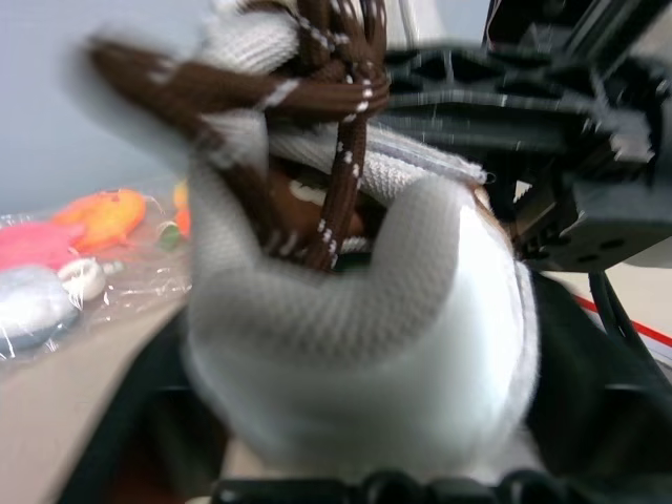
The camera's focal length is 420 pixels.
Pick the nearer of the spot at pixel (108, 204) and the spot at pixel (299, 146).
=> the spot at pixel (299, 146)
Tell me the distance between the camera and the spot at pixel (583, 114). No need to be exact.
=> 3 inches
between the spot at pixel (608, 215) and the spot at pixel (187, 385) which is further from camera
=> the spot at pixel (608, 215)
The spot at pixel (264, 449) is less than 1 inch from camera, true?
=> no
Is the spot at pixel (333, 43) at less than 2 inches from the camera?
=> no
